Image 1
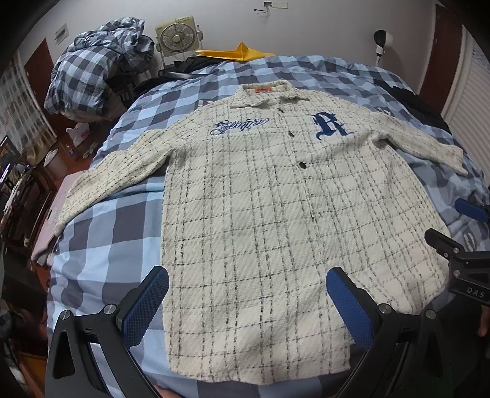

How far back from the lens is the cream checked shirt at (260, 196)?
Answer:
0.290 m from the camera.
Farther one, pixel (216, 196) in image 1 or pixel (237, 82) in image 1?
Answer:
Pixel (237, 82) in image 1 sits farther back.
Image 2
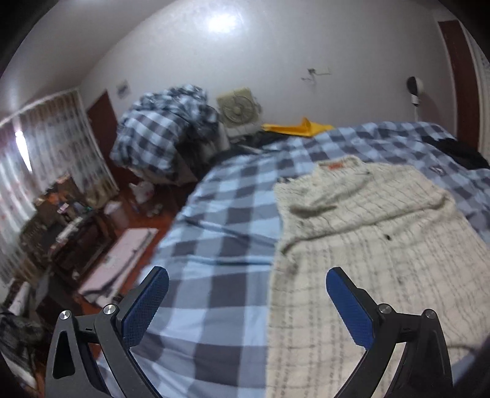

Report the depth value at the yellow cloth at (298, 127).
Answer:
Its depth is about 0.885 m.
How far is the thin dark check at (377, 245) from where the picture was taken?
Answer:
It's 0.296 m away.
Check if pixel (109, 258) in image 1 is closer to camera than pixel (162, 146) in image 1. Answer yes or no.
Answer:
Yes.
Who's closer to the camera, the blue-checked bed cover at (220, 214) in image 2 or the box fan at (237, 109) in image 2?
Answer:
Should be the blue-checked bed cover.
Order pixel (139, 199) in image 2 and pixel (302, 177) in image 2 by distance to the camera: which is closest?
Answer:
Closer: pixel (302, 177) in image 2
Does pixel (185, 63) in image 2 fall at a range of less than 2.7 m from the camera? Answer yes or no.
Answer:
Yes.
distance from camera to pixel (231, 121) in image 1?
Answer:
The depth is 0.403 m.
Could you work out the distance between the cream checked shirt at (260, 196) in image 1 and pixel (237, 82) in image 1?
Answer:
0.523 m or so.
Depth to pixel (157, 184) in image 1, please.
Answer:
It's 0.321 m away.
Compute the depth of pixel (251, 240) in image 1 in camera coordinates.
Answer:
About 0.259 m.
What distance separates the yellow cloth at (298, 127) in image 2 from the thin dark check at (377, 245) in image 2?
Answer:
I'd say 0.774 m.
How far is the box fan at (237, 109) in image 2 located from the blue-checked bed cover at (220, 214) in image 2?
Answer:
About 1.494 m, straight-line.
